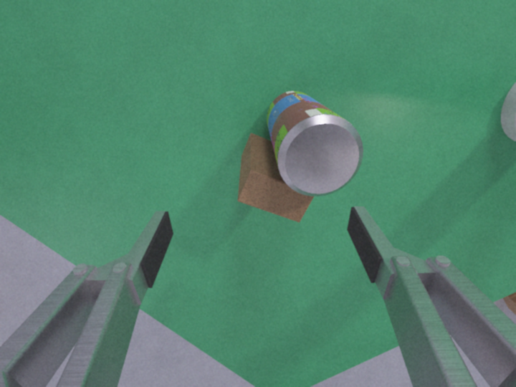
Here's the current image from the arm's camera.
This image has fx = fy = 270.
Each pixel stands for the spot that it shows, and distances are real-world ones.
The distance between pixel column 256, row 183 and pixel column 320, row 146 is 5.8 cm.
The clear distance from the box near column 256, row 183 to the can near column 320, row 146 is 0.5 cm.
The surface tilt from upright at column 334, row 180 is 90 degrees.
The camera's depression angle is 63 degrees.
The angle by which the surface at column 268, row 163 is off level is 90 degrees.
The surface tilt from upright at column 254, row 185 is 90 degrees.
